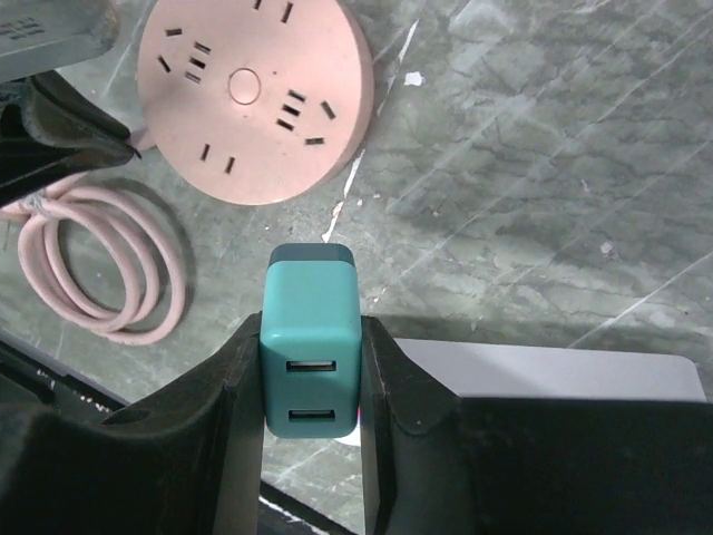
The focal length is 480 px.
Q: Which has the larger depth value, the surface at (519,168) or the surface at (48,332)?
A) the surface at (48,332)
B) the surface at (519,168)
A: A)
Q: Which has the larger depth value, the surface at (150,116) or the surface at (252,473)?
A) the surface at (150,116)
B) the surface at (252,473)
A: A)
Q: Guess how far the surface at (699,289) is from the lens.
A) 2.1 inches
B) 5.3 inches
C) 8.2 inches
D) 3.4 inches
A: C)
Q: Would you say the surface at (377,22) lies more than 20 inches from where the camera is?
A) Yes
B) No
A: B)
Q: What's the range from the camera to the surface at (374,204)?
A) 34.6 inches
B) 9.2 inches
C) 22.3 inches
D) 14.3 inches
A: B)
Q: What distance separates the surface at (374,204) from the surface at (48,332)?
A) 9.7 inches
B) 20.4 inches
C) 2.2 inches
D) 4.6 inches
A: A)
